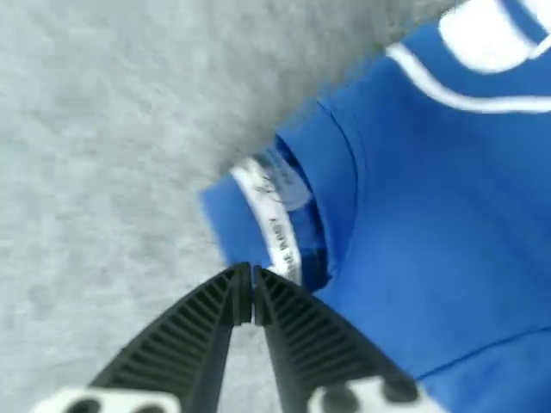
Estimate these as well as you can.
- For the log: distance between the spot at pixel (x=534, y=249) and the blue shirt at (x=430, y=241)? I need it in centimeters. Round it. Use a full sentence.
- The segment joining the spot at pixel (x=534, y=249) and the blue shirt at (x=430, y=241) has a length of 4 cm.
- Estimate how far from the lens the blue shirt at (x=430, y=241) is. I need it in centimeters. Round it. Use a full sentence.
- The blue shirt at (x=430, y=241) is at a depth of 16 cm.
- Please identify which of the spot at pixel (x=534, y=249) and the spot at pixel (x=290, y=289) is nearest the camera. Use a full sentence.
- In the depth comparison of the spot at pixel (x=534, y=249) and the spot at pixel (x=290, y=289), the closer one is the spot at pixel (x=290, y=289).
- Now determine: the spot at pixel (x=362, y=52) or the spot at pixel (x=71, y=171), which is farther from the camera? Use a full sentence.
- Of the spot at pixel (x=362, y=52) and the spot at pixel (x=71, y=171), the more remote from the camera is the spot at pixel (x=71, y=171).
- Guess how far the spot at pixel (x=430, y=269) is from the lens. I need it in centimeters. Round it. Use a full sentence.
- Relative to the camera, the spot at pixel (x=430, y=269) sits at a depth of 16 cm.
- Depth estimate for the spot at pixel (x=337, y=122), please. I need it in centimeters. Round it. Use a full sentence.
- The spot at pixel (x=337, y=122) appears at a camera distance of 16 cm.
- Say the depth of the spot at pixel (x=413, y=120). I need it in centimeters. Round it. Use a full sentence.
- The depth at the spot at pixel (x=413, y=120) is 16 cm.
